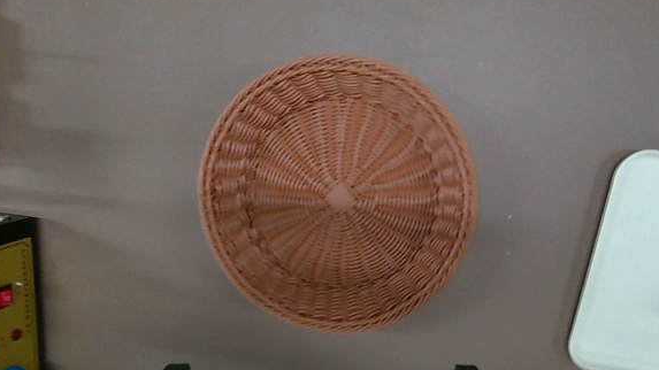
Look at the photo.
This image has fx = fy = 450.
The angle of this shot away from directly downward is 10 degrees.
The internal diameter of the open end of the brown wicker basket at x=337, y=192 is 27.3cm.
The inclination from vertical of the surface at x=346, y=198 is 89 degrees.
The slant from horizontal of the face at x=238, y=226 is 56 degrees.
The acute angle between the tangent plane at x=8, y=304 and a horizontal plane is 90 degrees.
